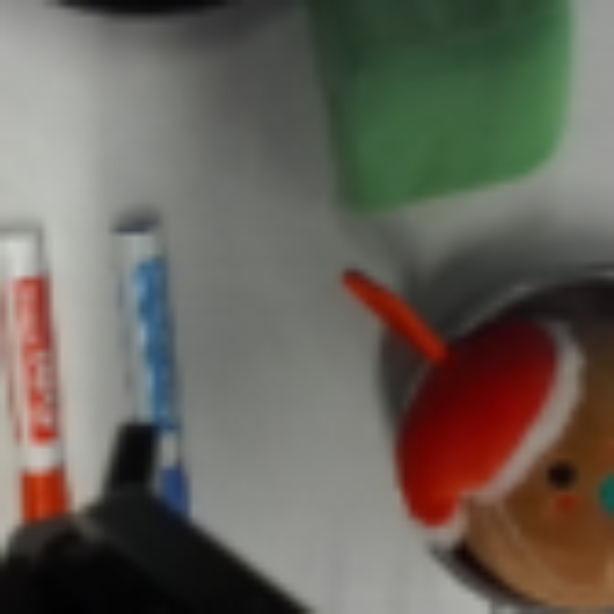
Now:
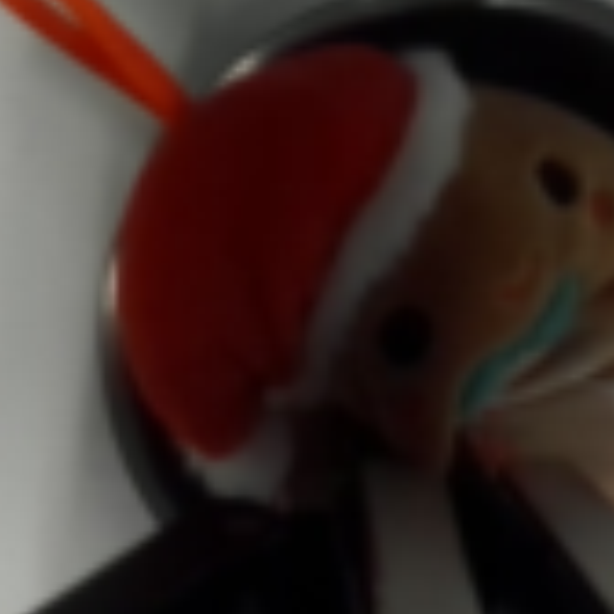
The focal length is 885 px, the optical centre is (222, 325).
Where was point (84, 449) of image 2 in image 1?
[368, 503]
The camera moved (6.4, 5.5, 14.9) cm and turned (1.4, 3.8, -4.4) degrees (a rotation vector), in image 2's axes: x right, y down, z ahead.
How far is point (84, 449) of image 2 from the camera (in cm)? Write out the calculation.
In image 1: (368, 503)
Lens distortion: small
With the camera's turn undone = (368, 503) rotated by (-1.4, -3.8, 4.4) degrees = (294, 532)
Shift in x = 294 - 84 = 210 px
Pixels from centre = 294 - 222 = 72 px
Depth = (focal length * move right - pixels from centre * move ahead) / shift = (885 * 6.4 - 72 * 14.9) / 210 = (5664 - 1072.8) / 210 = 4591.2 / 210 = 21.9 cm
